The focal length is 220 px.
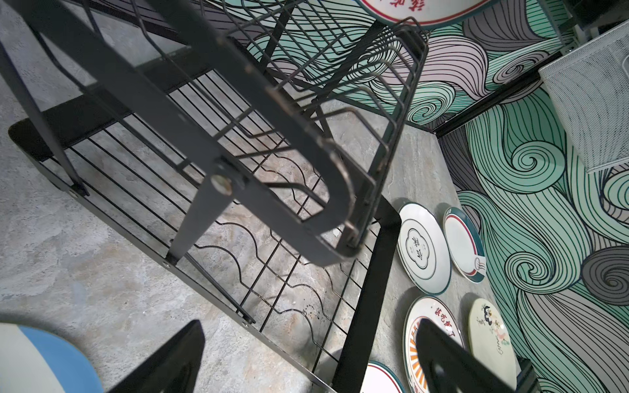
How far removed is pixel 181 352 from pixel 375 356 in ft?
1.25

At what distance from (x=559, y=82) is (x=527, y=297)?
1.822ft

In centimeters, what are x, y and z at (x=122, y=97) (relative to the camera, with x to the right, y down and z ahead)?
(-5.5, -2.8, 6.4)

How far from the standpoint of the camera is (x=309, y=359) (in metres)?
0.30

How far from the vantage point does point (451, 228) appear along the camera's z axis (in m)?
0.64

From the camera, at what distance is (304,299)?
323 millimetres

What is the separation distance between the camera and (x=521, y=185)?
658 mm

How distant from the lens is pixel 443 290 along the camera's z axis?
488mm

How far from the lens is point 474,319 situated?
1.792ft

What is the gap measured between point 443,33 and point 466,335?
65.1 centimetres

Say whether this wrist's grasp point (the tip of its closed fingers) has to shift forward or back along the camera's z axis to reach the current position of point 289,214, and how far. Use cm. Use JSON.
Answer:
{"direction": "back", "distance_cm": 2.3}

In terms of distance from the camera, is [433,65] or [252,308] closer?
[252,308]

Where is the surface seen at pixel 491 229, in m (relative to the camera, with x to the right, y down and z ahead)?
(0.591, 0.087, 0.717)

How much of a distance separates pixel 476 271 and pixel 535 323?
24.5 centimetres

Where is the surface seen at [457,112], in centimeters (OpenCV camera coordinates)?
(51.1, -28.5, 76.4)

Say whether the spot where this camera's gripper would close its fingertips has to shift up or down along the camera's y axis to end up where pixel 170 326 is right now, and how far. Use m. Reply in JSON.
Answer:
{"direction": "down", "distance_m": 0.077}

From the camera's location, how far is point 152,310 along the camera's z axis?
235mm

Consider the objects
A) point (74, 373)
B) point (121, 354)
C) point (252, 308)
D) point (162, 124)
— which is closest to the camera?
point (162, 124)

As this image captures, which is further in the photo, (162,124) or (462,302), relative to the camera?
(462,302)

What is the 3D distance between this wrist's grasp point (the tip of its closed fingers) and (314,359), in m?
0.26

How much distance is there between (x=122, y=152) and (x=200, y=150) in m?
0.27

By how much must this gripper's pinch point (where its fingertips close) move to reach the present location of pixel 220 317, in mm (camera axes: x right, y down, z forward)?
(-108, 82, 171)

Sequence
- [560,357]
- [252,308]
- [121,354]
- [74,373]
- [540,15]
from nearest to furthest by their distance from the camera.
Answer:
1. [74,373]
2. [121,354]
3. [252,308]
4. [540,15]
5. [560,357]

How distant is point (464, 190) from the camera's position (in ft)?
2.54

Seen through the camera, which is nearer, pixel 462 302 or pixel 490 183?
pixel 462 302

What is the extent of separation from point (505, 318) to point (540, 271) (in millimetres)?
172

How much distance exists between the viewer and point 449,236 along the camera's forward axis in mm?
616
